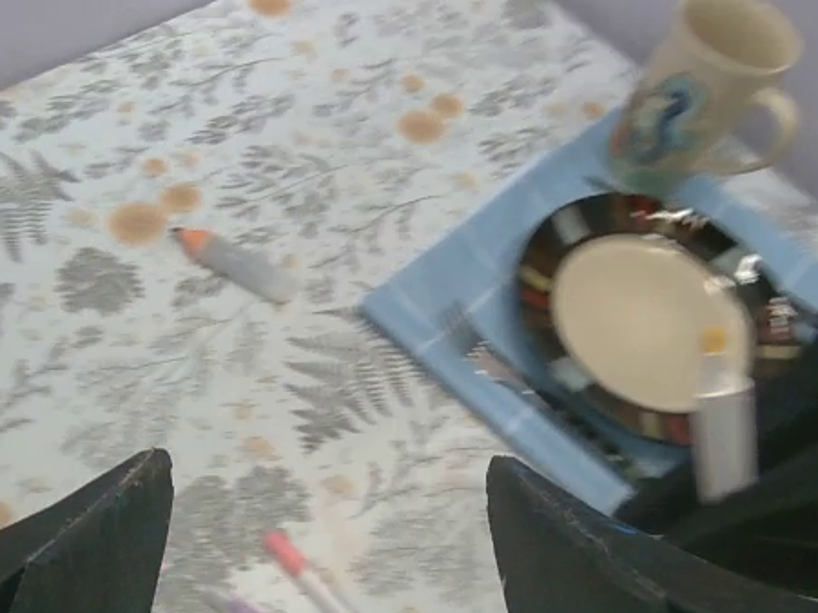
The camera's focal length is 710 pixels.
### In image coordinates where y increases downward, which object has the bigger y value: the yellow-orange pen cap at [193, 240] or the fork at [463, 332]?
The fork.

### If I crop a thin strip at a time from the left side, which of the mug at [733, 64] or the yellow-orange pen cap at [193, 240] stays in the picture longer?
The mug.

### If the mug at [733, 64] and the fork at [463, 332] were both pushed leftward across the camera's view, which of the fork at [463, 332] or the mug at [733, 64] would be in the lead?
The fork.

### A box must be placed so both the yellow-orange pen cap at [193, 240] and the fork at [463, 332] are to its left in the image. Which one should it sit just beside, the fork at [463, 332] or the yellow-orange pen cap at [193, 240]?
The fork.

